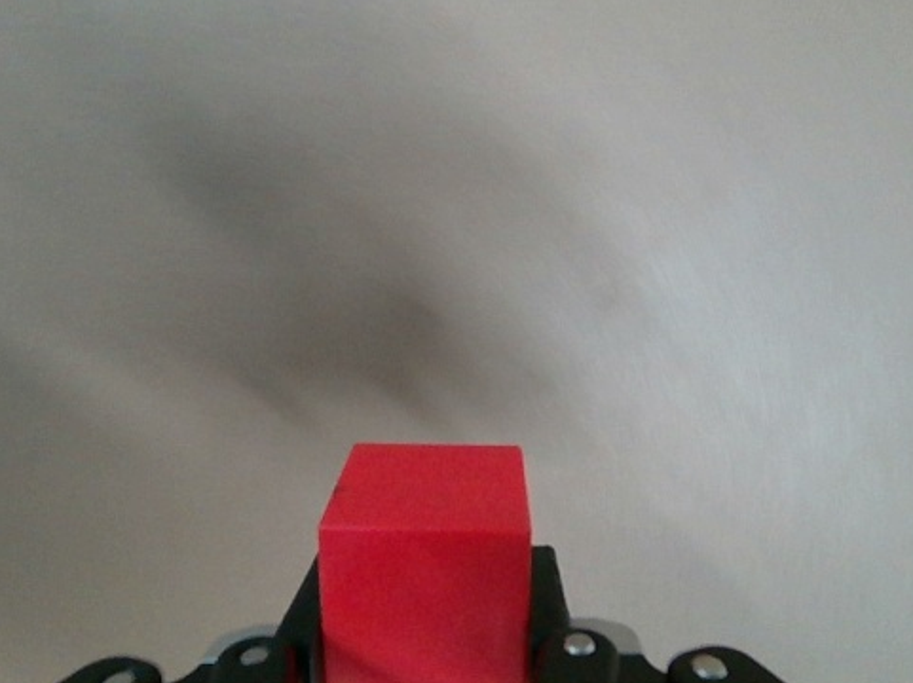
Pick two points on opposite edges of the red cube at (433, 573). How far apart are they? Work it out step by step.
Actual span ≈ 3.5 cm
Edge pixels: (319, 573), (528, 573)
Span in pixels = 528 - 319 = 209 px
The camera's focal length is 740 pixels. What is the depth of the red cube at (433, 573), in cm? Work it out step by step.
Depth = focal length * actual span / span in pixels = 740 * 3.5 / 209 = 12.4 cm
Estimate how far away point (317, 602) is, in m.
0.135
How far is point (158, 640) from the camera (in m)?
0.260
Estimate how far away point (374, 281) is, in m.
0.236
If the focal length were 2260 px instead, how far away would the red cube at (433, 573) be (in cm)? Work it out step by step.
Depth = focal length * actual span / span in pixels = 2260 * 3.5 / 209 = 37.8 cm
